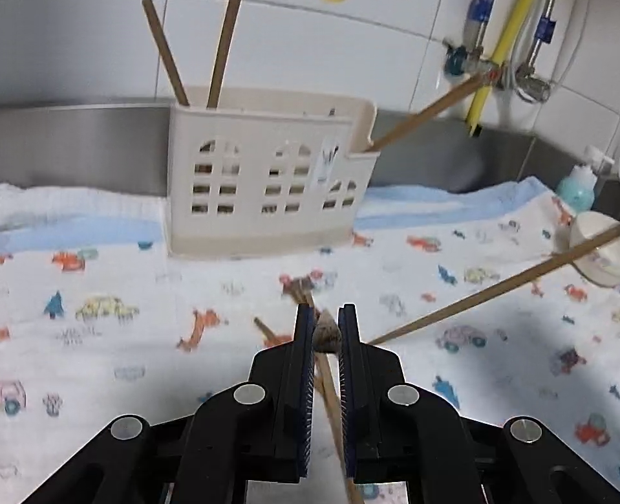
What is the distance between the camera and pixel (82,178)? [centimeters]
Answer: 34.9 centimeters
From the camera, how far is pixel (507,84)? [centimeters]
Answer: 53.3 centimeters
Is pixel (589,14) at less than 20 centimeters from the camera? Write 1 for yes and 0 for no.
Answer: 0
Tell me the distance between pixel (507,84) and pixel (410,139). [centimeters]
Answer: 20.6 centimeters
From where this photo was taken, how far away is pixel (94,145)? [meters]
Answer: 0.337 meters
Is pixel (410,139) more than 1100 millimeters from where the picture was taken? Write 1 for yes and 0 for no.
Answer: 0
